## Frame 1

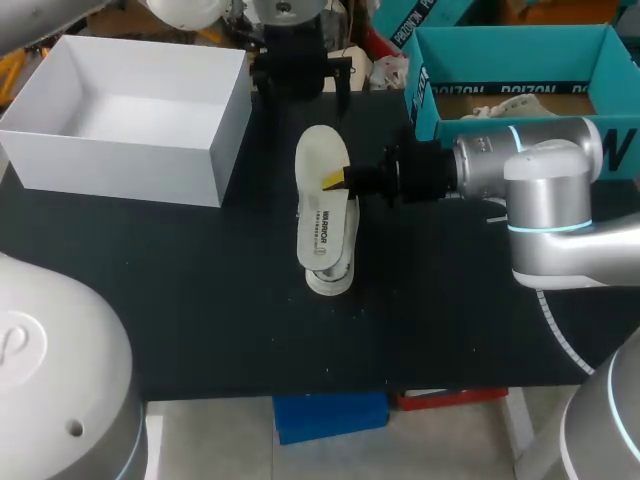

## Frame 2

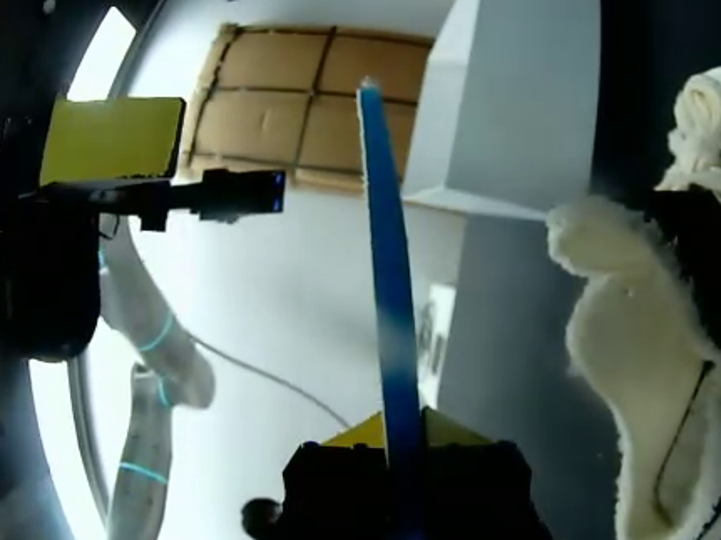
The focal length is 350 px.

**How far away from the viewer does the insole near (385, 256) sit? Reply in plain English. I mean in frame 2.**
Looks like 3.4 inches.

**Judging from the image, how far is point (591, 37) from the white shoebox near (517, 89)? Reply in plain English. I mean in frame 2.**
Roughly 4.9 inches in a straight line.

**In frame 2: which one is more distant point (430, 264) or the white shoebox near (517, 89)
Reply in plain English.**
Probably point (430, 264).

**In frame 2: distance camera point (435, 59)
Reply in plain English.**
I'd say 21.7 inches.

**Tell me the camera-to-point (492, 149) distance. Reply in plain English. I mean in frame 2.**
It's roughly 11.0 inches from the lens.

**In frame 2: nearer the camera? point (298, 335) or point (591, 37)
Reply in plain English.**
Point (591, 37) is in front.

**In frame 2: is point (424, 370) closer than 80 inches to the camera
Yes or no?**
yes

